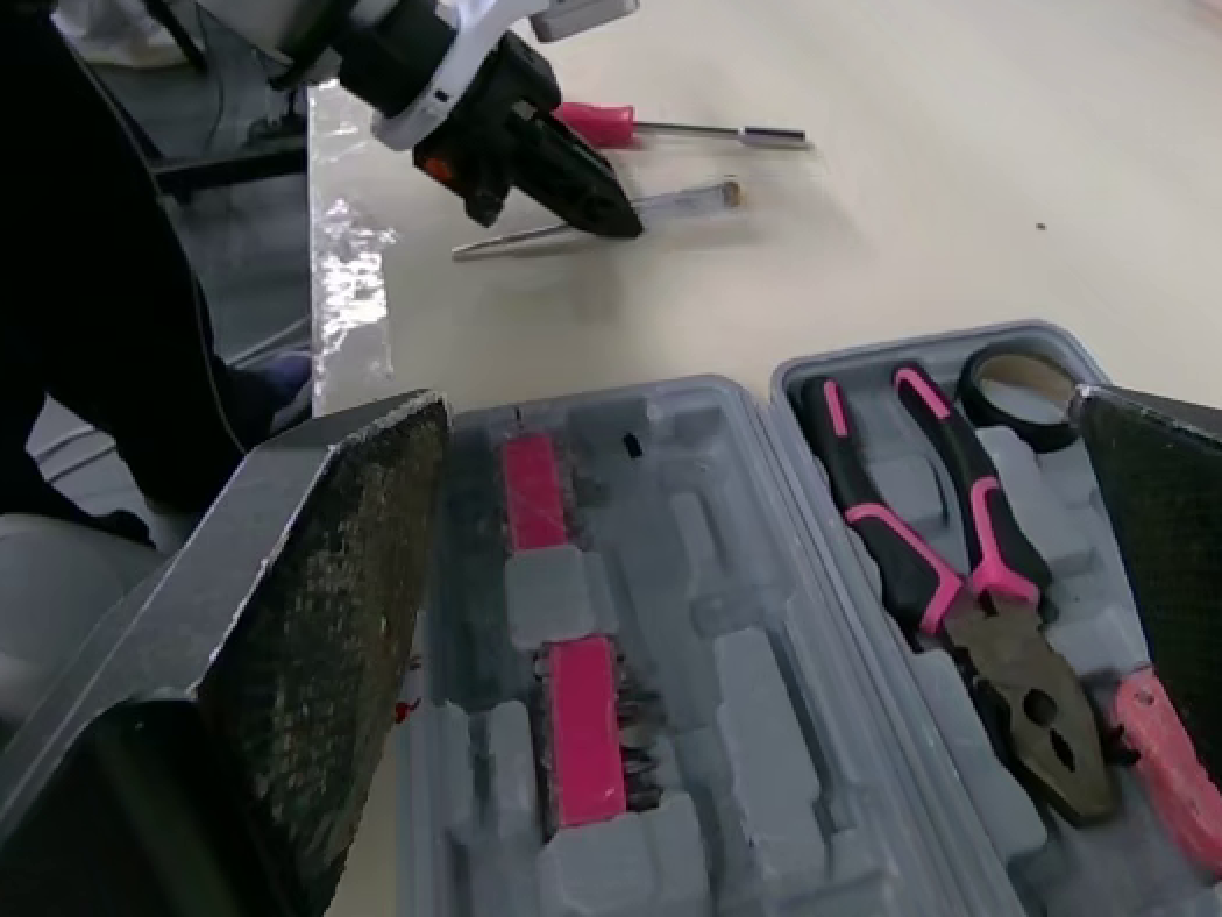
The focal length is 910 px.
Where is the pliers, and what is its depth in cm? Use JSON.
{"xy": [1034, 706], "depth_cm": 24.1}
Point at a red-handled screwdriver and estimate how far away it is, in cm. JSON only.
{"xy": [611, 129], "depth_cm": 44.9}
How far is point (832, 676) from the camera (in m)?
0.24
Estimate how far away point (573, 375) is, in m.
0.34
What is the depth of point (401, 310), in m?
0.36
